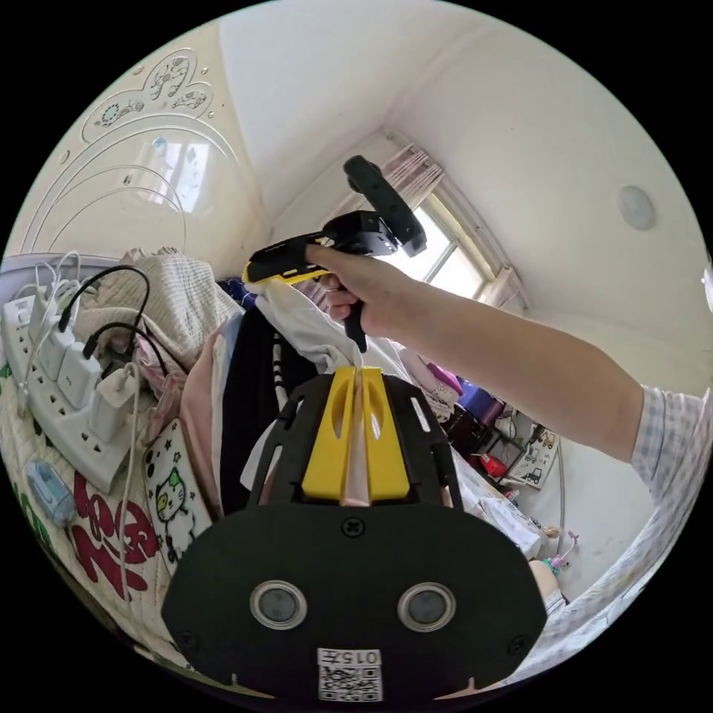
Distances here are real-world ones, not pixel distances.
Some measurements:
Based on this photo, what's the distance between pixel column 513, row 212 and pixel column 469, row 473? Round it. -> 15 ft
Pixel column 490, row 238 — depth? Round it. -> 12 ft
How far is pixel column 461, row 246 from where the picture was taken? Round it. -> 13 ft
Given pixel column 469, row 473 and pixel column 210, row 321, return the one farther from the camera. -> pixel column 469, row 473
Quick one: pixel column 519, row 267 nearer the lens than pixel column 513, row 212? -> no
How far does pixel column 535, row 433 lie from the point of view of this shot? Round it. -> 9 ft
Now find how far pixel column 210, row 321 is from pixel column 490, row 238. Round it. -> 18 ft
